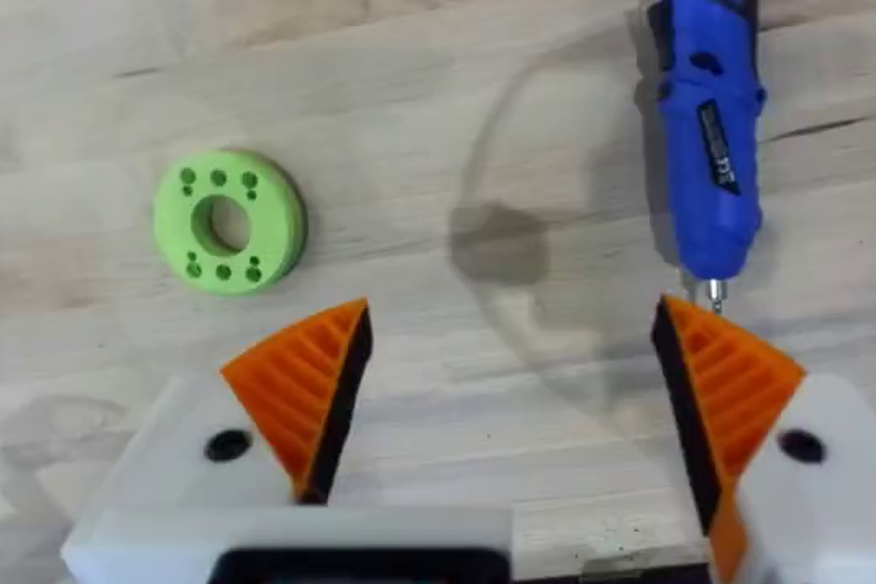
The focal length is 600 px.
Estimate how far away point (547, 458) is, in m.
0.404
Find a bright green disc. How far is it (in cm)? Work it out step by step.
Location: (232, 174)
Endpoints: (155, 223), (304, 223)
Apparent size = 304 - 155 = 149 px
Physical size ≈ 9.1 cm
Depth = focal length × physical size / apparent size = 600 × 9.1 / 149 = 36.6 cm
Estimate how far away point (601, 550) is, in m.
0.417
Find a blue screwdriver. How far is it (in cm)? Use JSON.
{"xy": [706, 30], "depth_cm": 30.2}
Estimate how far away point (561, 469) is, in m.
0.406
